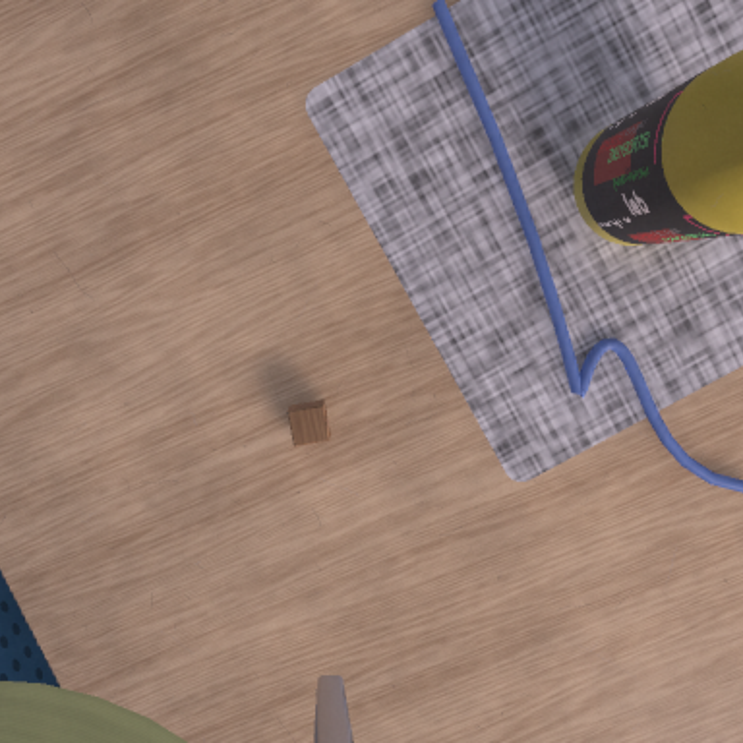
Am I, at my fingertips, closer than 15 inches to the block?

yes

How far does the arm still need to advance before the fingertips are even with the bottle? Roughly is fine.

5 inches

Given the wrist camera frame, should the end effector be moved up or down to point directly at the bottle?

up

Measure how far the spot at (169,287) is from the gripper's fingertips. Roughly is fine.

12 inches

